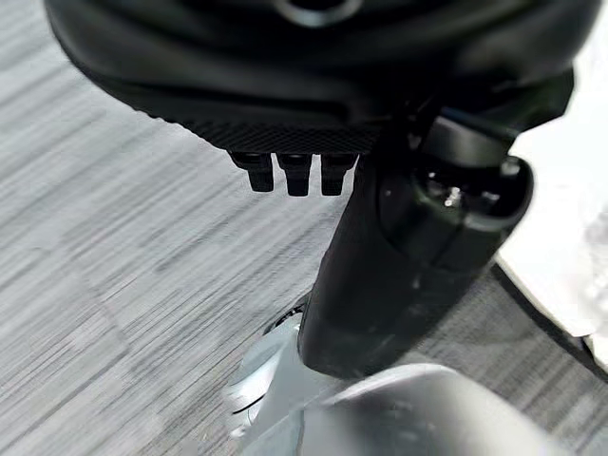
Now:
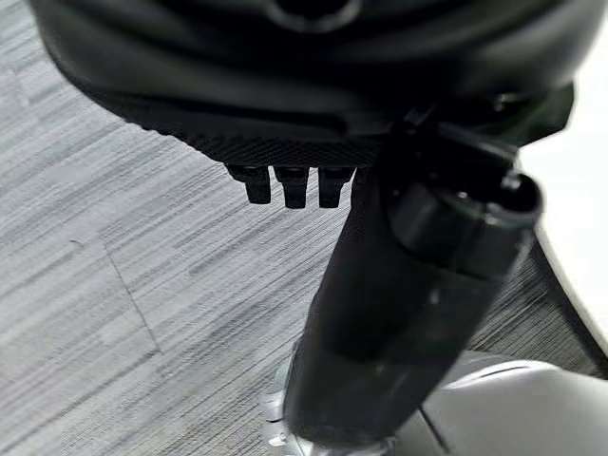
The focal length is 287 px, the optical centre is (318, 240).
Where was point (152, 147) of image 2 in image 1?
[112, 151]
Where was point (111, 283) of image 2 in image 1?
[78, 288]
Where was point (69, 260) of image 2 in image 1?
[35, 268]
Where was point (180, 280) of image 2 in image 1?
[146, 279]
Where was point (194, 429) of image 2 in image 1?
[172, 424]
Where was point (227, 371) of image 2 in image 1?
[200, 364]
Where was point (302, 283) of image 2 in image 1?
[270, 271]
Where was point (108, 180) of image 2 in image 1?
[69, 186]
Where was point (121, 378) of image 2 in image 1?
[94, 380]
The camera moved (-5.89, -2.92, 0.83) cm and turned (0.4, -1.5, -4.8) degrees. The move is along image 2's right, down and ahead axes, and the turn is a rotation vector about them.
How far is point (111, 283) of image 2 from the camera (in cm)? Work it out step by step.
In image 1: (78, 288)
Lens distortion: small
With the camera's turn undone = (78, 288) rotated by (-0.4, 1.5, 4.8) degrees = (87, 269)
Parallax in x = 87 - 111 = -24 px
Pixels from centre = 87 - 318 = -231 px
Depth = (focal length * move right - pixels from centre * move ahead) / parallax = (287 * (-5.89) - (-231) * 0.83) / (-24) = (-1690.43 - (-191.73)) / (-24) = -1498.7 / (-24) = 62.4 cm
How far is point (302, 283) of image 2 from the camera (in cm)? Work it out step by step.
In image 1: (270, 271)
Lens distortion: small
With the camera's turn undone = (270, 271) rotated by (-0.4, 1.5, 4.8) degrees = (275, 269)
Parallax in x = 275 - 302 = -27 px
Pixels from centre = 275 - 318 = -43 px
Depth = (focal length * move right - pixels from centre * move ahead) / parallax = (287 * (-5.89) - (-43) * 0.83) / (-27) = (-1690.43 - (-35.69)) / (-27) = -1654.74 / (-27) = 61.3 cm
